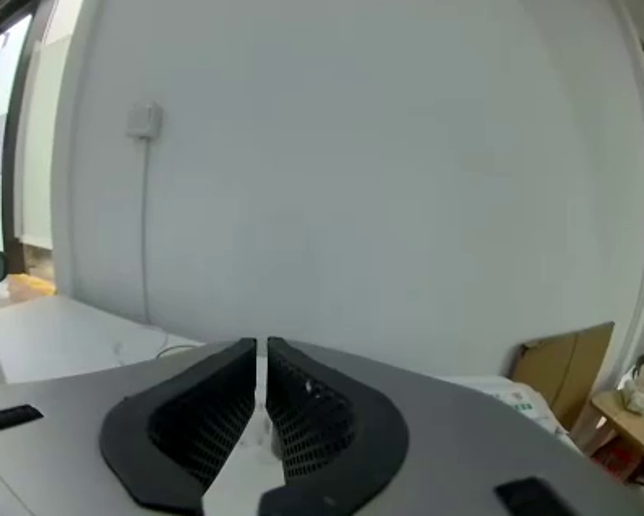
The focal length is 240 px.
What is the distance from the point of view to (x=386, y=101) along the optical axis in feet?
1.605

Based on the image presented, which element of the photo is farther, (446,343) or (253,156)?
(446,343)

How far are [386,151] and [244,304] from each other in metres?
0.481

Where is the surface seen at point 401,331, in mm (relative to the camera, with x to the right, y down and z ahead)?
(196, 180, 608)

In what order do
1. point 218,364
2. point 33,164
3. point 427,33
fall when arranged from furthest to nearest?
point 33,164
point 427,33
point 218,364

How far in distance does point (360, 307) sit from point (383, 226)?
0.192m

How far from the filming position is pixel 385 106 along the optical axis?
1.613 feet

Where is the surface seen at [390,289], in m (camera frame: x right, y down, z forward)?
(0.158, 0.074, 0.583)

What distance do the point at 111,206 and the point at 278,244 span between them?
1.575ft

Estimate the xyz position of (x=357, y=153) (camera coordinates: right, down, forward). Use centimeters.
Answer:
(8.4, -22.4, 51.2)

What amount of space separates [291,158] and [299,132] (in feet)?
0.201

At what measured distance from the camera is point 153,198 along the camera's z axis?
1.650 feet

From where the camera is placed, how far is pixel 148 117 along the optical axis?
0.435 meters

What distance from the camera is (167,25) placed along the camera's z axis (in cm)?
38.8

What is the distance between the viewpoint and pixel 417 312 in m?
0.601

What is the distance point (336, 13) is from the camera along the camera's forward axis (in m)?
0.428

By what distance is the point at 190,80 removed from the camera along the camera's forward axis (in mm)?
440

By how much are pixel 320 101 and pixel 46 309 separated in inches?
34.18

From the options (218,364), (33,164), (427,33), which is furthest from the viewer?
(33,164)

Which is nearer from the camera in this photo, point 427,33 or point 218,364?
point 218,364

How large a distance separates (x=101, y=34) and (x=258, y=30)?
21.00 inches

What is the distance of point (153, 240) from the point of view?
52.7 cm

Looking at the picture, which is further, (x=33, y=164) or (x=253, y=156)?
(x=33, y=164)
